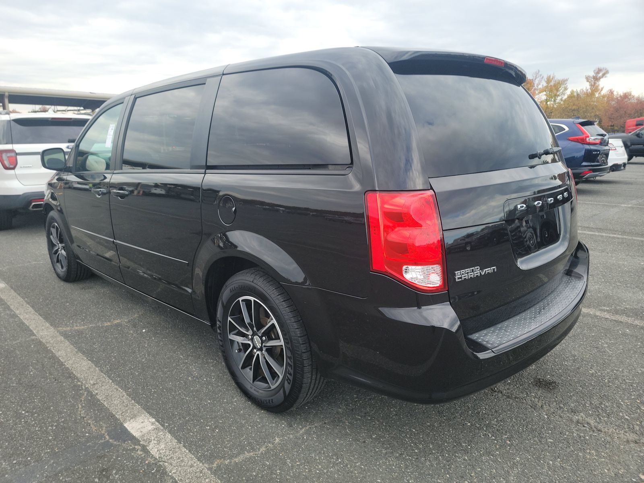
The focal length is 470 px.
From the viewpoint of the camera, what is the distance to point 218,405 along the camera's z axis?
254 centimetres

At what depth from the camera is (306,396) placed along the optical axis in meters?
2.30

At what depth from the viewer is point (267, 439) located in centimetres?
226

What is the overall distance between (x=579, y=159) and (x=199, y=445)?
1034 cm

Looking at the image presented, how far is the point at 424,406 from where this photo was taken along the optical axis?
2.52 m

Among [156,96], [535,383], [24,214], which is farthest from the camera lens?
[24,214]

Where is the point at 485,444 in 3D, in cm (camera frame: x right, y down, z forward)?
(76, 94, 218)

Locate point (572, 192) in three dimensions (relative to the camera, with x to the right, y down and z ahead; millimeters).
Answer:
(1375, -271, 2590)

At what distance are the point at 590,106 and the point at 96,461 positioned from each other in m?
65.4

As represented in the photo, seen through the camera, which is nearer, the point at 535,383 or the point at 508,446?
the point at 508,446

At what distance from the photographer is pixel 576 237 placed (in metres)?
2.64

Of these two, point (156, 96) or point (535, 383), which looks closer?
point (535, 383)

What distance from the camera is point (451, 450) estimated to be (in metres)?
2.16

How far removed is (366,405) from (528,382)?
37.3 inches

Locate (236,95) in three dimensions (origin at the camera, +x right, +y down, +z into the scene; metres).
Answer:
(-0.47, -0.80, 2.57)

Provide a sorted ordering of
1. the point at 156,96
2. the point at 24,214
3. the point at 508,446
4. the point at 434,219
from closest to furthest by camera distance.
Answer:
the point at 434,219
the point at 508,446
the point at 156,96
the point at 24,214

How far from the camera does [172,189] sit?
2779mm

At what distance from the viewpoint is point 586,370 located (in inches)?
110

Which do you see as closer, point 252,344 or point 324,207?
point 324,207

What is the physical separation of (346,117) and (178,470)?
1.69m

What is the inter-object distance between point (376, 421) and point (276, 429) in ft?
1.67

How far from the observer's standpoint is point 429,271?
5.94ft

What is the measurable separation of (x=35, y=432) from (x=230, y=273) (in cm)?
122
